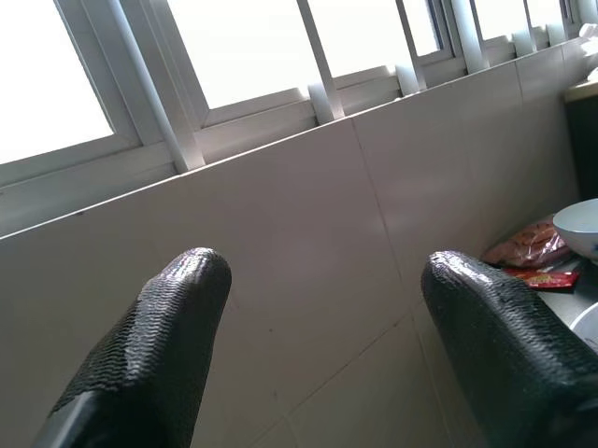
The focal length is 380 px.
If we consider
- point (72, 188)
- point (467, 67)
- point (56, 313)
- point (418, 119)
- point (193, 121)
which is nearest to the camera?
point (56, 313)

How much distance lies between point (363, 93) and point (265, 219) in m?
0.292

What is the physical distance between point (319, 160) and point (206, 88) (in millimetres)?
156

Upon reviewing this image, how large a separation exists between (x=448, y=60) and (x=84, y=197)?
2.107 ft

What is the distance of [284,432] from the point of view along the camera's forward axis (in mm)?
356

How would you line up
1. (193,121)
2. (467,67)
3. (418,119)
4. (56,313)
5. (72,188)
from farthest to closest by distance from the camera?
(467,67) > (418,119) > (193,121) > (72,188) > (56,313)

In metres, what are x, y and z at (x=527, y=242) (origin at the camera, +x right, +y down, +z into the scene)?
(0.305, 0.027, 0.510)

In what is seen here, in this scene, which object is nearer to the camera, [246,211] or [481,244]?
[246,211]

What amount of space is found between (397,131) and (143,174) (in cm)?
29.0

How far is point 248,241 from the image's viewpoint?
0.337 meters

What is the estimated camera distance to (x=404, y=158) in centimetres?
46.2

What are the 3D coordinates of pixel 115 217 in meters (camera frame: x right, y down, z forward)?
(-0.136, -0.003, 0.275)

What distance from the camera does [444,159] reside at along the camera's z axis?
511 mm

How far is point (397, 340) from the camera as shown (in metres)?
0.450

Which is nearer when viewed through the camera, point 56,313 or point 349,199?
point 56,313

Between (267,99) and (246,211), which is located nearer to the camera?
(246,211)

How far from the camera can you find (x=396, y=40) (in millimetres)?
563

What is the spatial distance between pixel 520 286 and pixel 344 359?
35.6cm

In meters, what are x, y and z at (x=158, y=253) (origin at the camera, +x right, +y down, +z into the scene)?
(-0.111, 0.024, 0.292)

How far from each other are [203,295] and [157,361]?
0.076ft

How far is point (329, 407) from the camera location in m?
0.388

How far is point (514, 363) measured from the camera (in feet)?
0.206

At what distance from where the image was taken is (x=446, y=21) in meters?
0.699
